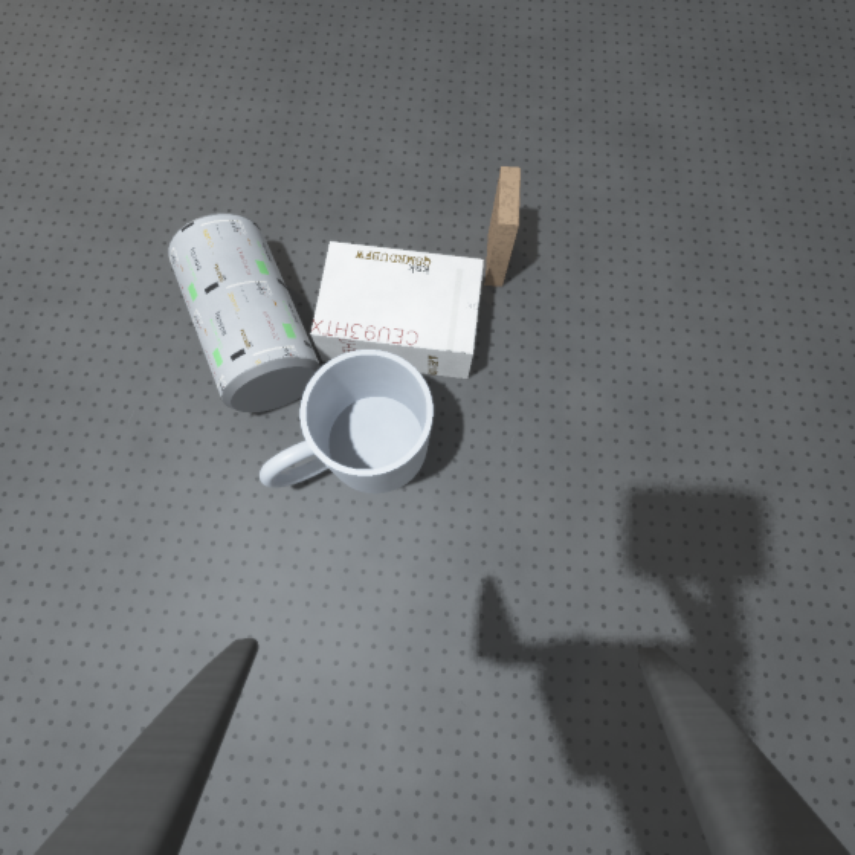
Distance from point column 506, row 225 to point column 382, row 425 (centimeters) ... 15.4
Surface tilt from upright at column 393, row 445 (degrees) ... 90
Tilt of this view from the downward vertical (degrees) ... 16
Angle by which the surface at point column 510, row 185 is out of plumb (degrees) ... 89
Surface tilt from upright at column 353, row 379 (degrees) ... 2
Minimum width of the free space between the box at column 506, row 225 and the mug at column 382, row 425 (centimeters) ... 11.0
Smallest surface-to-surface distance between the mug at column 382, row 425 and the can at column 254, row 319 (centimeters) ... 1.8
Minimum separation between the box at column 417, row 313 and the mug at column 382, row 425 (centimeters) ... 1.9
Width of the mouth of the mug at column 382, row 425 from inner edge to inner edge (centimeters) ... 6.9
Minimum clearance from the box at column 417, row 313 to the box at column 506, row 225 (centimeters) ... 0.9
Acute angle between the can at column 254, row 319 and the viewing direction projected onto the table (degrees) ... 27
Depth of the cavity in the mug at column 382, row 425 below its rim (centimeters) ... 6.7
